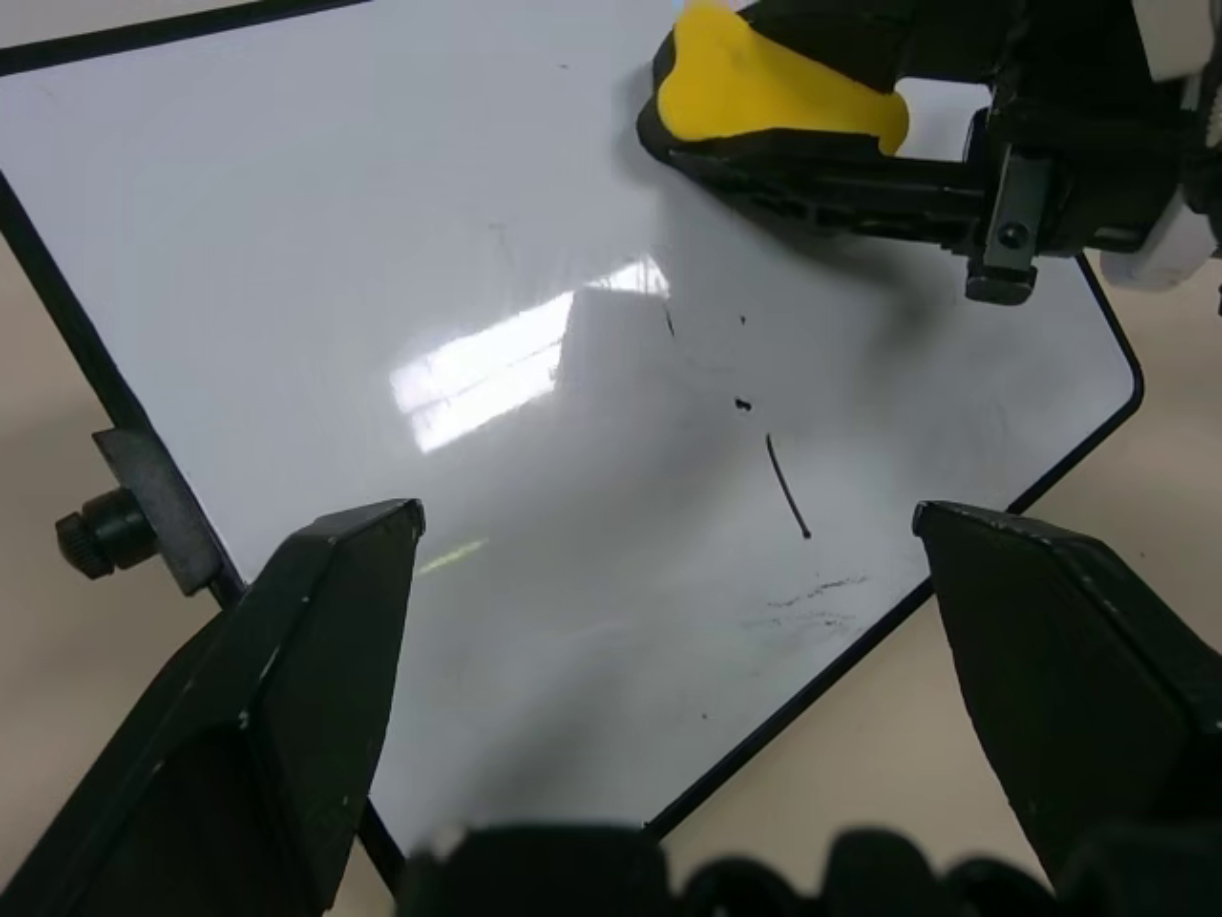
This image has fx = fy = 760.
<question>width of the small black knob seen at 107,535?</question>
<answer>1.2 cm</answer>
